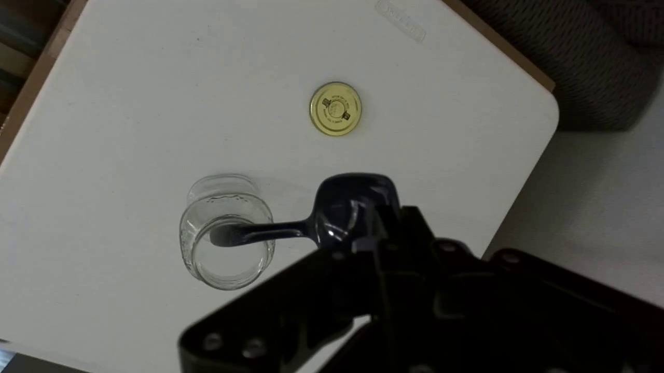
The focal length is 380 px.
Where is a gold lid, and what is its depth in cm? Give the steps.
Position in the image: (335, 109)
Edges: (335, 82), (335, 135)
Size in pixels = 135 - 82 = 53 px
Physical size ~ 6.6 cm
Distance = focal length * physical size / size in pixels = 380 * 6.6 / 53 = 47.3 cm
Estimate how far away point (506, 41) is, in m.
0.578
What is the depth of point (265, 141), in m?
0.464
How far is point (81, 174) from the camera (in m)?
0.417
